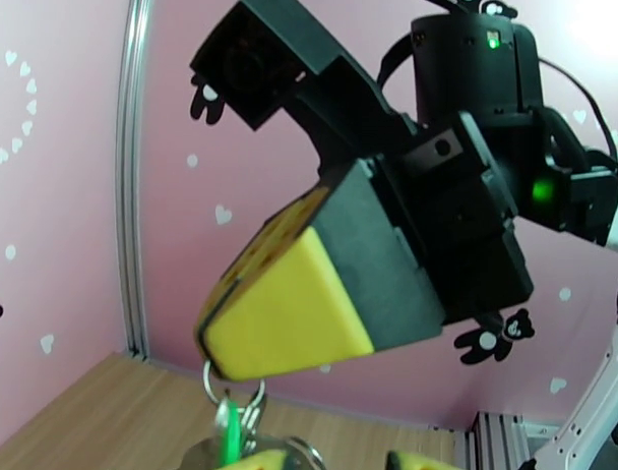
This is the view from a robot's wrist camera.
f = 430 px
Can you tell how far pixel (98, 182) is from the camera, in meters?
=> 0.742 m
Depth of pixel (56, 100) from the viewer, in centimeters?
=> 59.2 cm
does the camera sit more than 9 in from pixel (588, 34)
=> yes
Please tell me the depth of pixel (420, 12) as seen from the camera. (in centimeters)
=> 58.9 cm
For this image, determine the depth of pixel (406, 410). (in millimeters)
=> 748 mm
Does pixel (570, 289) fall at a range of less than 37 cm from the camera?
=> no
